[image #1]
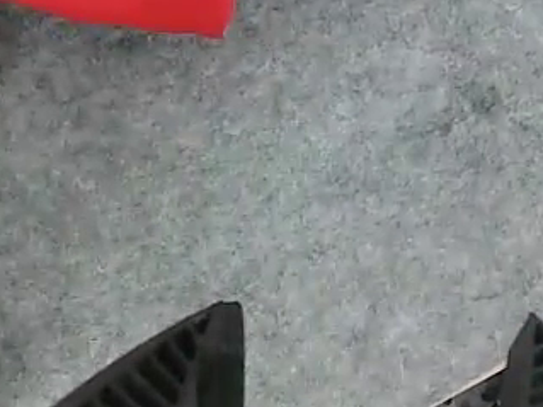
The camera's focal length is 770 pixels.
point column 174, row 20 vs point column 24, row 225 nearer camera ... point column 174, row 20
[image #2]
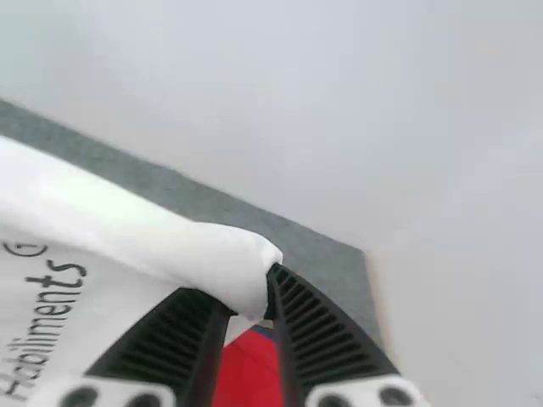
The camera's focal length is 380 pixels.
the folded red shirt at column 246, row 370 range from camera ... 44 centimetres
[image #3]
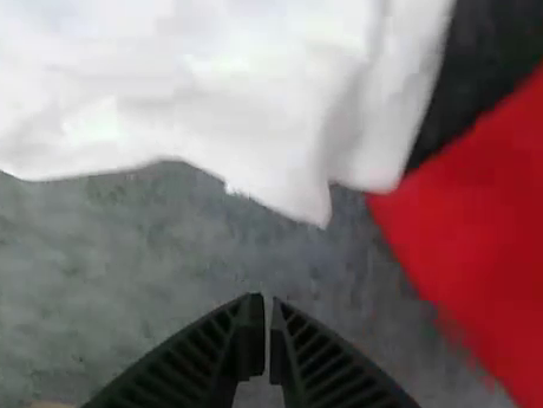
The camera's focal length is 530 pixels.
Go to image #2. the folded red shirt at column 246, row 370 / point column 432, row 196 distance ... 40 centimetres
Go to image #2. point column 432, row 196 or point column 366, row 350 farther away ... point column 432, row 196
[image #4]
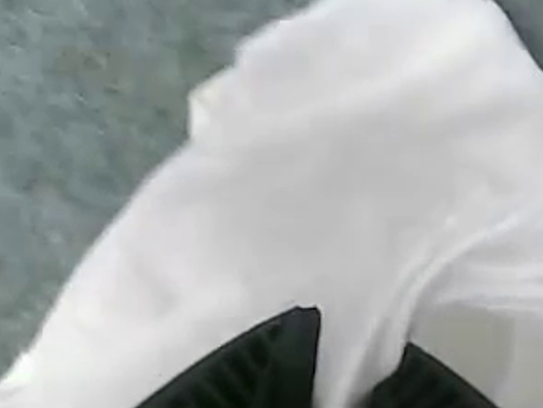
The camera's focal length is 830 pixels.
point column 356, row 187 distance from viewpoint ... 17 centimetres
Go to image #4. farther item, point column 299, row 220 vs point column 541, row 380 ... point column 299, row 220
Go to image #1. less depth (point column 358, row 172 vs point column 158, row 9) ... point column 158, row 9
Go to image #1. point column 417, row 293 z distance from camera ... 30 centimetres
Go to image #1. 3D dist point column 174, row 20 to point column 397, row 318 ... 15 centimetres
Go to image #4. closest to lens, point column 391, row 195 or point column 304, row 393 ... point column 304, row 393
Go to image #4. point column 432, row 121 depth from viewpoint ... 17 centimetres
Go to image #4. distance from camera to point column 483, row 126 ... 17 centimetres
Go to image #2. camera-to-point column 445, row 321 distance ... 57 centimetres
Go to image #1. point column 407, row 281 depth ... 30 centimetres
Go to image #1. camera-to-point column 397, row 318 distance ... 30 centimetres
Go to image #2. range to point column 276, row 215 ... 66 centimetres
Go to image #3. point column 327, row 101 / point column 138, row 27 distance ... 7 centimetres
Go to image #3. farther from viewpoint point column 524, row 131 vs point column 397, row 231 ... point column 397, row 231
